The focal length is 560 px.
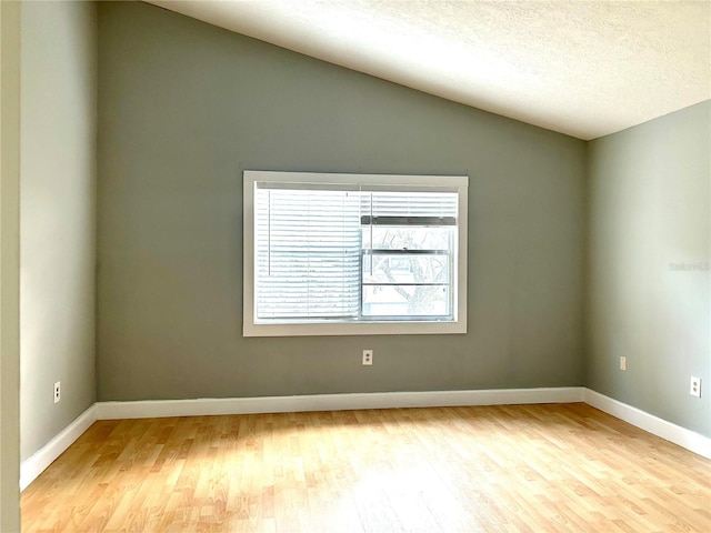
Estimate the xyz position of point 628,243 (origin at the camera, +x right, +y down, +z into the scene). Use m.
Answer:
(2.14, -0.18, 4.36)

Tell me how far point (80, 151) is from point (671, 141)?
4.14 meters

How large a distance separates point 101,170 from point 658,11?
3.78m

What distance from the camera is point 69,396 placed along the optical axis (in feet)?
12.2

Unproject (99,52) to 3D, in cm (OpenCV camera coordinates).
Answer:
(-196, -164, 426)

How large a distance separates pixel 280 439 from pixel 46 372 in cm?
153

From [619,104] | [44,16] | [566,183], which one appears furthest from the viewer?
[566,183]

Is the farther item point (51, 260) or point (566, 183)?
point (566, 183)

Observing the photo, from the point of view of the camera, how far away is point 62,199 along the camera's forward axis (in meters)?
3.58

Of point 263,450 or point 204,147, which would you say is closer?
point 263,450

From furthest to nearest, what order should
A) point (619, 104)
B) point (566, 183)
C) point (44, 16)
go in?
point (566, 183) > point (619, 104) > point (44, 16)

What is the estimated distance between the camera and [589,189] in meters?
4.87

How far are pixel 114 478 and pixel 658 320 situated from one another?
3753 mm

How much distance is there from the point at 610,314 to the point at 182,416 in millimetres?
3535

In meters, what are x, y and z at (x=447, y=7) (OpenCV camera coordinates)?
(0.52, -1.47, 3.16)

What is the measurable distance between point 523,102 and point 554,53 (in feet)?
3.12

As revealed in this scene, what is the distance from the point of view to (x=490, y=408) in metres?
4.66

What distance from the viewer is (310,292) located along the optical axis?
4.55 metres

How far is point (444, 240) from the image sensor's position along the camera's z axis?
15.6 ft

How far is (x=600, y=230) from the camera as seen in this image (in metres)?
4.71

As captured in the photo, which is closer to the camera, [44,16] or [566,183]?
[44,16]

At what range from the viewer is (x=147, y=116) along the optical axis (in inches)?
170

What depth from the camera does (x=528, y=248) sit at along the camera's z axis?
4812 millimetres
